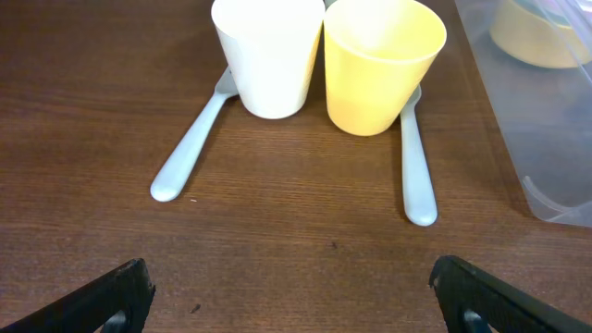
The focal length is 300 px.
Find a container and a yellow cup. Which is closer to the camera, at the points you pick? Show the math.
Container: pixel (529, 35), depth: about 26.9 cm
Yellow cup: pixel (385, 33), depth: about 22.3 cm
Compare the depths: 22.3 < 26.9
Closer to the camera: yellow cup
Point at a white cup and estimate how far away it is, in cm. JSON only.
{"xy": [272, 67], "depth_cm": 20.1}
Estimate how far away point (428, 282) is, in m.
0.185
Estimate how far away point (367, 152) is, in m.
0.239
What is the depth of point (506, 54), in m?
0.305
